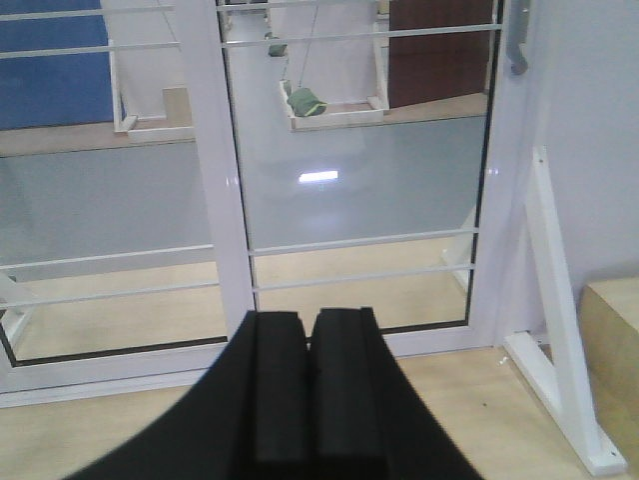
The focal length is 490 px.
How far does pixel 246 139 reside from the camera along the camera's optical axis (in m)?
1.091

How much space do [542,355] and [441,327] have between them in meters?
0.256

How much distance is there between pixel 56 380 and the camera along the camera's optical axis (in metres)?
1.297

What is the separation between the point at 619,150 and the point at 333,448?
1359 millimetres

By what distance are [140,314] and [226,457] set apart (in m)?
1.304

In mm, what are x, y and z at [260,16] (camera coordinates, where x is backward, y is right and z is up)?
(-993, -107, 406)

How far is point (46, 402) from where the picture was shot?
1287mm

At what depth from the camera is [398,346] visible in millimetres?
1368

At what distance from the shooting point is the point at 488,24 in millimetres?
1053

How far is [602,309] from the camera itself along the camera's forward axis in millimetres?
1250

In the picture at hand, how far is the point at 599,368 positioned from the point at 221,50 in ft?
3.934

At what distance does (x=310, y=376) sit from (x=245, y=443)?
2.2 cm

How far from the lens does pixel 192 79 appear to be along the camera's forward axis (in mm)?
1014

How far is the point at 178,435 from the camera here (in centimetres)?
7.5

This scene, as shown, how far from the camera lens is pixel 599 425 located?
3.449ft

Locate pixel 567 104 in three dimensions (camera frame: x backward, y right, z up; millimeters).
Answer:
(-1148, 582, 264)

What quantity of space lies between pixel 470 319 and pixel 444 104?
1.992ft

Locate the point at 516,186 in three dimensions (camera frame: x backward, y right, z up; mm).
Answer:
(-1219, 496, 81)
